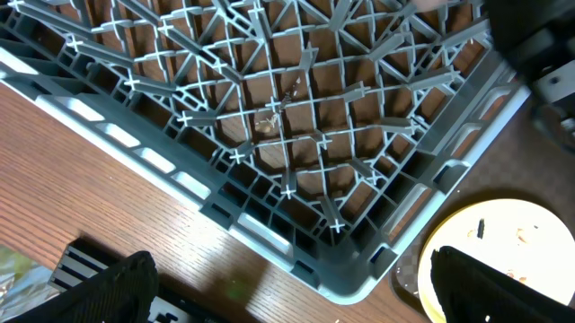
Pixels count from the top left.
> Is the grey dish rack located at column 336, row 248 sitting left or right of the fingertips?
Right
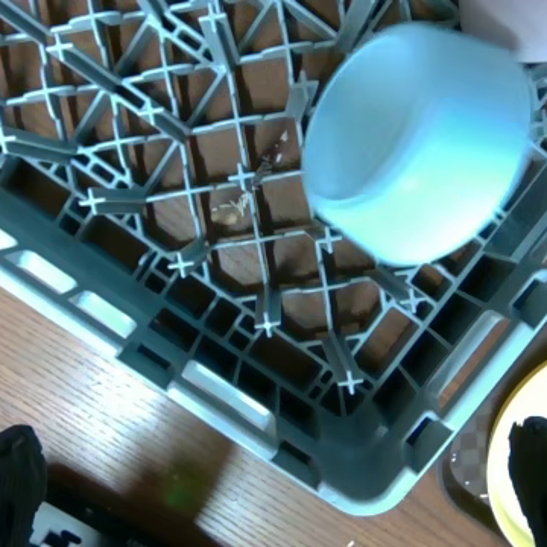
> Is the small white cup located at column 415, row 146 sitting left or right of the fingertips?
Right
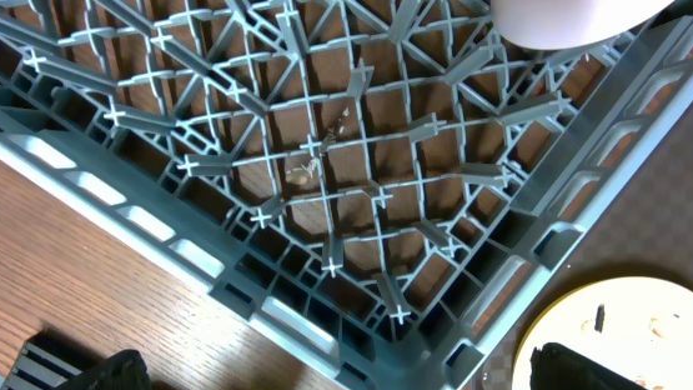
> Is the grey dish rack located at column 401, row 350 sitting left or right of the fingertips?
Right
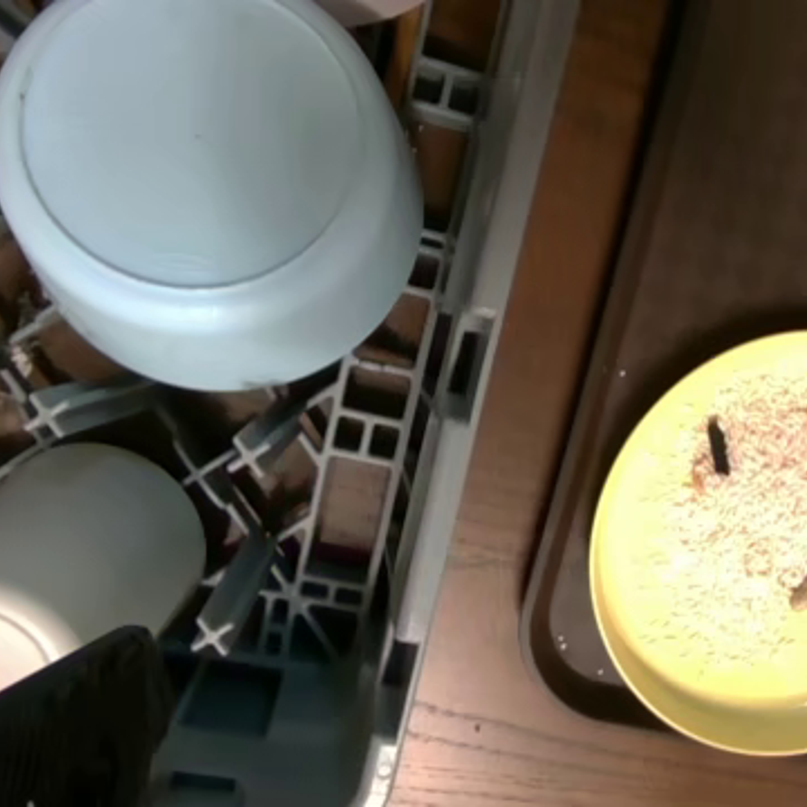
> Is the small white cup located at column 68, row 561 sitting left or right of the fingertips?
Left
